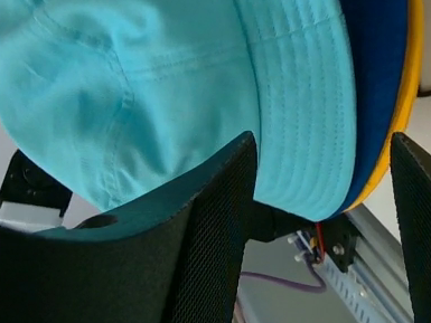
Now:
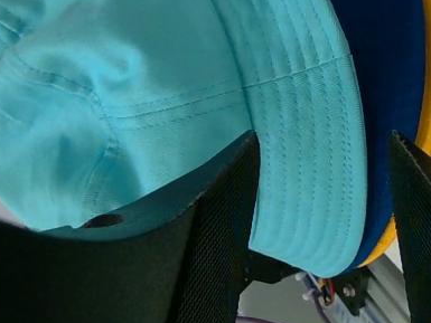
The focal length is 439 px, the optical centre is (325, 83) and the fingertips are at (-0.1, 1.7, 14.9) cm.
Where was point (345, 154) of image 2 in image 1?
[337, 103]
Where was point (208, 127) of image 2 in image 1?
[217, 79]
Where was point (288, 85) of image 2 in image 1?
[287, 42]
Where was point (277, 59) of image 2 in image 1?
[277, 19]
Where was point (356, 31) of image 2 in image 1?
out of view
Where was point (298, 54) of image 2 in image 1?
[296, 14]
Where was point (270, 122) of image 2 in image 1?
[271, 75]
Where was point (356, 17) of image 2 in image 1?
out of view
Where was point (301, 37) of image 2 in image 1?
out of view
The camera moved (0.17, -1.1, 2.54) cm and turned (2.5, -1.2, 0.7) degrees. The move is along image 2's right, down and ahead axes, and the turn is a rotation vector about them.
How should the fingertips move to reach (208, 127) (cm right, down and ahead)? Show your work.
Same point in image 1: (217, 79)
Lens distortion: small
Corrected for the turn = (217, 79) rotated by (-2.5, 1.2, -0.7) degrees = (227, 99)
Shift in y = 99 - 127 = -28 px
Pixels from centre = 99 - 83 = 16 px
Depth = (focal length * move down - pixels from centre * move ahead) / shift = (439 * (-1.1) - 16 * 2.54) / (-28) = (-482.9 - 40.64) / (-28) = -523.54 / (-28) = 18.7 cm
Right of the camera = (x - centre x) * depth / focal length = (208 - 325) * 18.7 / 439 = -5.0 cm
Down from the camera = (y - centre y) * depth / focal length = (127 - 83) * 18.7 / 439 = 1.9 cm
Offset = (right, down, depth) - fingertips = (-5.0, 1.9, 18.7) - (-0.1, 1.7, 14.9) = (-4.9, 0.2, 3.8) cm
If I closed now, would that point be between the fingertips? no
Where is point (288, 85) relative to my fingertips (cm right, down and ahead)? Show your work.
Same point in image 1: (287, 42)
Lens distortion: small
Corrected for the turn = (287, 42) rotated by (-2.5, 1.2, -0.7) degrees = (296, 62)
Shift in y = 62 - 85 = -23 px
Pixels from centre = 62 - 83 = -21 px
Depth = (focal length * move down - pixels from centre * move ahead) / shift = (439 * (-1.1) - (-21) * 2.54) / (-23) = (-482.9 - (-53.34)) / (-23) = -429.56 / (-23) = 18.7 cm
Right of the camera = (x - centre x) * depth / focal length = (288 - 325) * 18.7 / 439 = -1.6 cm
Down from the camera = (y - centre y) * depth / focal length = (85 - 83) * 18.7 / 439 = 0.1 cm
Offset = (right, down, depth) - fingertips = (-1.6, 0.1, 18.7) - (-0.1, 1.7, 14.9) = (-1.5, -1.6, 3.8) cm
If I closed now, would that point be between the fingertips? no
